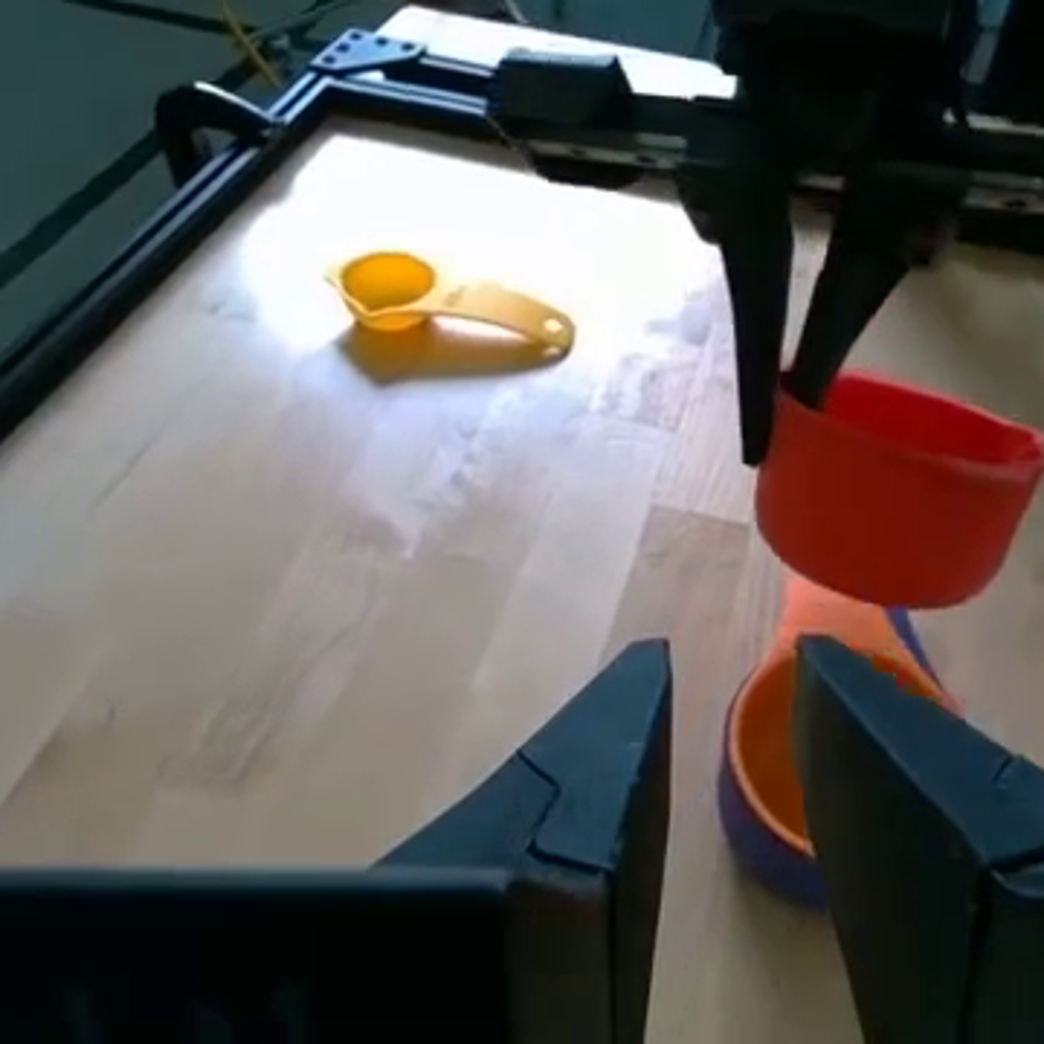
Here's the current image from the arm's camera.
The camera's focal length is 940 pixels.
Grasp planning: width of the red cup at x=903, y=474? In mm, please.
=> 66 millimeters
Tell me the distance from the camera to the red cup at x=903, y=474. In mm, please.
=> 229 millimeters
